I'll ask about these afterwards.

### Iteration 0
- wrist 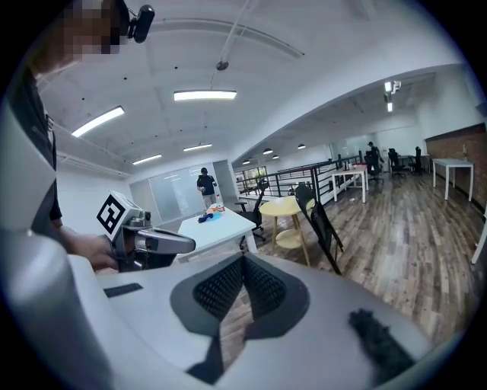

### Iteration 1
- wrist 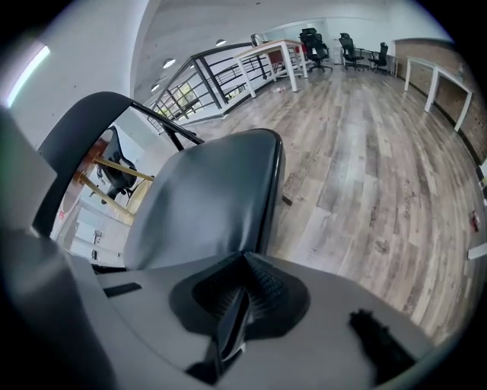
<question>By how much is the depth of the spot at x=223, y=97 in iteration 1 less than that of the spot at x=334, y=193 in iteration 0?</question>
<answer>99 centimeters.</answer>
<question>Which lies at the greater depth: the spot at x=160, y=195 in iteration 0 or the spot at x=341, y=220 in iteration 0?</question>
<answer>The spot at x=160, y=195 in iteration 0.</answer>
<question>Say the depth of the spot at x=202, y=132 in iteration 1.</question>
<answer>Around 152 centimeters.</answer>
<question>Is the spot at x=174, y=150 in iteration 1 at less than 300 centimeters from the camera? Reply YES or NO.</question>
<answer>YES.</answer>
